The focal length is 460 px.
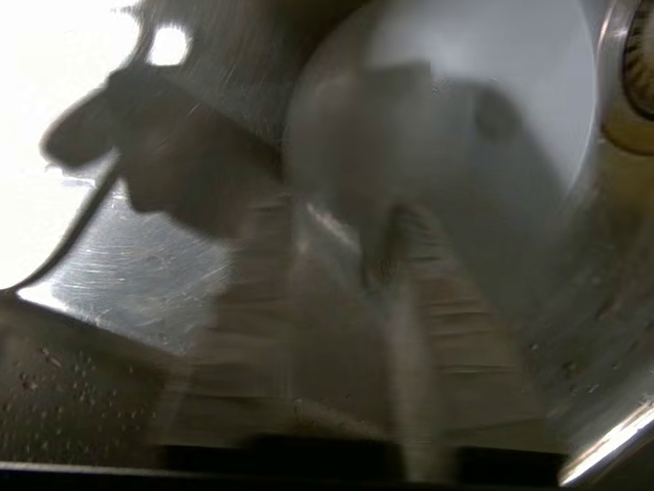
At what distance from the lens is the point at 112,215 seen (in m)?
0.181

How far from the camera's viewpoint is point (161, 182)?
0.183 metres

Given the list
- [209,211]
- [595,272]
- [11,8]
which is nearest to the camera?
[11,8]

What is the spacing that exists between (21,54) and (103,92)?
0.088ft

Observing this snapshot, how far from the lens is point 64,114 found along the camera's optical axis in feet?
0.518

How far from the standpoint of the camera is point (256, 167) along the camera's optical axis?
194 mm

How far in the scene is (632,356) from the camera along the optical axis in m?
0.324

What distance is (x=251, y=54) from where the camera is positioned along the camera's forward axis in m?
0.171

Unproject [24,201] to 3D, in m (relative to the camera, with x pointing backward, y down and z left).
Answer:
(-0.167, -0.017, 0.115)

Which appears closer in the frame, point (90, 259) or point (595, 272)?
point (90, 259)

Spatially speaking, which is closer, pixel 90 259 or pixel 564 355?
pixel 90 259

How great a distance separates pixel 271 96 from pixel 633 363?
1.012 ft

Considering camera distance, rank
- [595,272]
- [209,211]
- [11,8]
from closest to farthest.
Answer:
[11,8], [209,211], [595,272]

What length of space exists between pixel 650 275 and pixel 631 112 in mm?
116

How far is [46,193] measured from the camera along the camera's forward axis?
6.64 inches

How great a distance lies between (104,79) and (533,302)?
0.833 feet

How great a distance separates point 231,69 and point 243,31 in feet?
0.047

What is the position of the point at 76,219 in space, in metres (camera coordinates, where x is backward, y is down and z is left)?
(-0.176, -0.010, 0.100)

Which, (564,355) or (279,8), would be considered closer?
(279,8)

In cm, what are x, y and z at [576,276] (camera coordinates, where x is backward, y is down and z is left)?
(-28.0, 1.8, -14.6)

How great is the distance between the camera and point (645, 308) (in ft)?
1.004

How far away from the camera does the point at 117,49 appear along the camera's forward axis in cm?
15.2

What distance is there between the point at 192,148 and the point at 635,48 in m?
0.200
